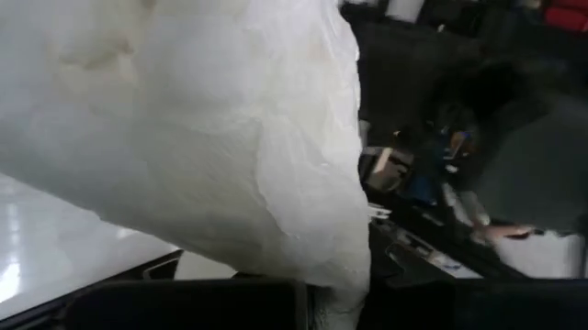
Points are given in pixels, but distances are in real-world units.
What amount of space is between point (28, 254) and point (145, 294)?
27.0cm

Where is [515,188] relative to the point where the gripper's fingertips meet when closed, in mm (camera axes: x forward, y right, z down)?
(30, 94, -9)

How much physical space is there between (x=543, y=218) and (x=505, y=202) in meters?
0.020

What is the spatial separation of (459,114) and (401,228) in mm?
464

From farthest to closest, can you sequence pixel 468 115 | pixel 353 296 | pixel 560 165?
pixel 468 115 → pixel 560 165 → pixel 353 296

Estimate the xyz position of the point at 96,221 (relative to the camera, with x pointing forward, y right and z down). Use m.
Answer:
(0.253, -0.172, 0.046)

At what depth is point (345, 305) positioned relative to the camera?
0.066m

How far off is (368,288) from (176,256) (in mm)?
329

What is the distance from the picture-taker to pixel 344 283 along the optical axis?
65 millimetres

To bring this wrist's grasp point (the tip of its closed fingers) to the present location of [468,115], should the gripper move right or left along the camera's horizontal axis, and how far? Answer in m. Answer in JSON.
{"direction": "right", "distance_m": 0.098}

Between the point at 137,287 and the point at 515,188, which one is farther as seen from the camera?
the point at 515,188

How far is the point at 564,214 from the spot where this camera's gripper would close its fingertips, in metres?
0.120

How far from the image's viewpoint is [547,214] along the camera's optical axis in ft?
0.460

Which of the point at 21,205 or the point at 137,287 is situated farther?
the point at 21,205

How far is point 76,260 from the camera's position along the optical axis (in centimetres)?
25.8

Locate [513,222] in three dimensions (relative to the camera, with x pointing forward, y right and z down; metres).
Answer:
(0.145, 0.106, 0.027)

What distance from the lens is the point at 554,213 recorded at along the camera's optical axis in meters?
0.139

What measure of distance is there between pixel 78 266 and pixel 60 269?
0.014 metres

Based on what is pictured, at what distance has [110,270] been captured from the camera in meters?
0.293

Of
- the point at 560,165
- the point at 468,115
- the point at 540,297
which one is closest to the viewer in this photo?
the point at 540,297

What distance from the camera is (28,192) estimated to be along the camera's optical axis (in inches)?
8.00

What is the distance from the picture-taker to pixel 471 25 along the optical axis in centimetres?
47.6

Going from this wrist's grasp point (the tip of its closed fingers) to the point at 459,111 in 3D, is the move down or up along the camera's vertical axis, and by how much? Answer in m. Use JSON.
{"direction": "up", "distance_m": 0.055}

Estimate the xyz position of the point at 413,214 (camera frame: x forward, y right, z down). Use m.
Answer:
(0.591, 0.234, 0.092)

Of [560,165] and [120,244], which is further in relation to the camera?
[120,244]

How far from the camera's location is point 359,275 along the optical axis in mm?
67
